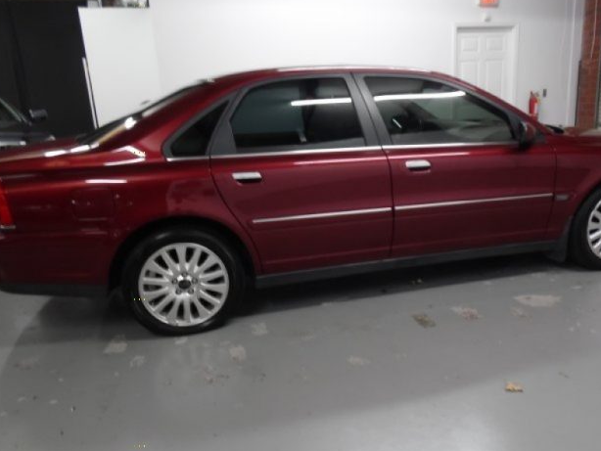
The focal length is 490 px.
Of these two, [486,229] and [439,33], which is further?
[439,33]

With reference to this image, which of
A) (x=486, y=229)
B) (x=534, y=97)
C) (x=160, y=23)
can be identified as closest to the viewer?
(x=486, y=229)

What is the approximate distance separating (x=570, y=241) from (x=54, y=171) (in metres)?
3.21

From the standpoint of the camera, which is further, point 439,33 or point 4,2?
point 4,2

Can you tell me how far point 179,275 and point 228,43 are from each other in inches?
182

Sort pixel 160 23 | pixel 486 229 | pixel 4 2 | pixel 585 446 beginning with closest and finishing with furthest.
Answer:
pixel 585 446 → pixel 486 229 → pixel 160 23 → pixel 4 2

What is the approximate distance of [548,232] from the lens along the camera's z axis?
126 inches

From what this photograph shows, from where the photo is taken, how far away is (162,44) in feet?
20.8

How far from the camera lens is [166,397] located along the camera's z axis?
86.6 inches

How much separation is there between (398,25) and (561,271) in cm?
474

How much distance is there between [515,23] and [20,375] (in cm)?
767

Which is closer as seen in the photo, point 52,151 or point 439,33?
point 52,151

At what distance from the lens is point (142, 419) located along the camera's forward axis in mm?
2061

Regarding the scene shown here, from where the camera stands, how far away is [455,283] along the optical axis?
10.8ft

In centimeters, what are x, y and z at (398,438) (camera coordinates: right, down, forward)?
(38, 82, 182)

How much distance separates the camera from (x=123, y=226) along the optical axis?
2559mm

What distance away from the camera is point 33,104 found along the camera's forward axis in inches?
372

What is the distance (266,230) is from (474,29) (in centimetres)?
603

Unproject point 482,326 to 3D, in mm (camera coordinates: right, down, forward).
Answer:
(1020, 566, 2658)

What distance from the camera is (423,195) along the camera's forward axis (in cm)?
289

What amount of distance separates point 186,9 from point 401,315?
5.14 m

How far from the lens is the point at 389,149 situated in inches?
112

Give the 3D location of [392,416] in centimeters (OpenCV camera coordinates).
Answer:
(38, 79, 196)
